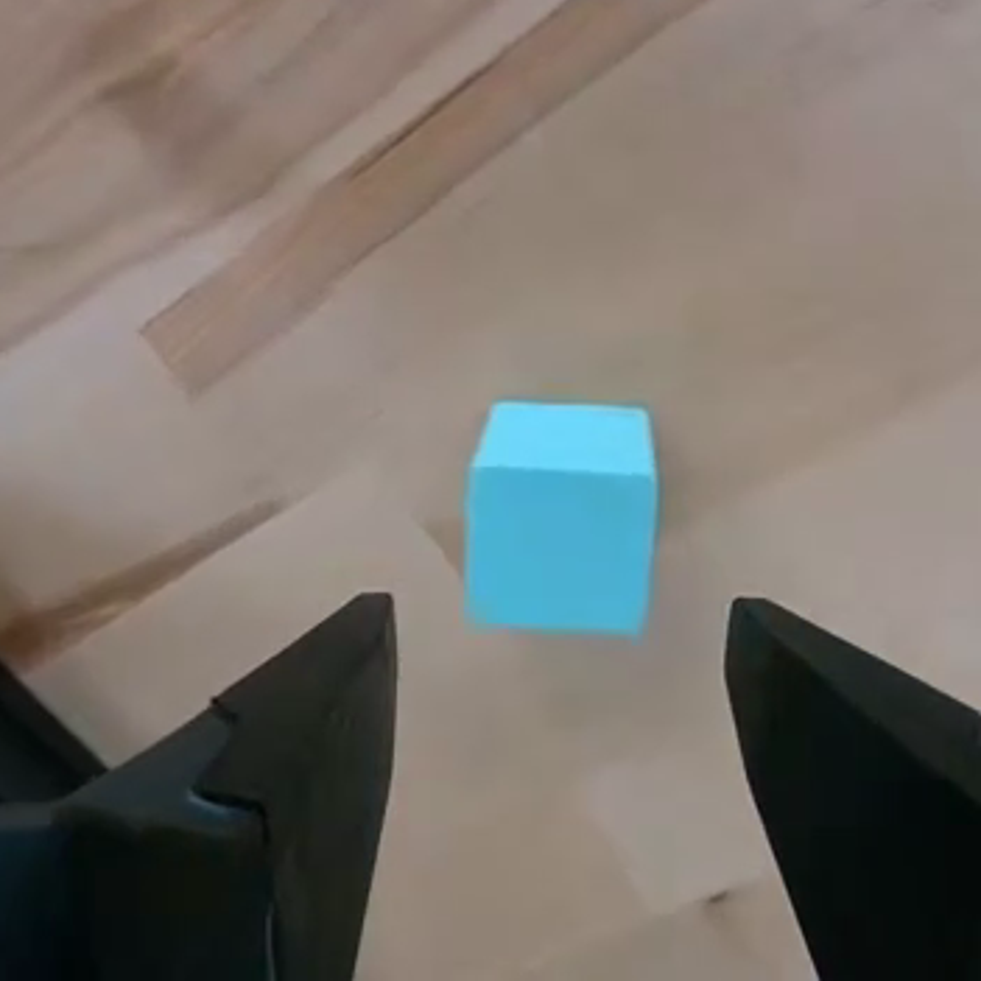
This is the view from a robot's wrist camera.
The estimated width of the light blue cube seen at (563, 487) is 0.03 m.
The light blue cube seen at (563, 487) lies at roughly 0.14 m from the camera.
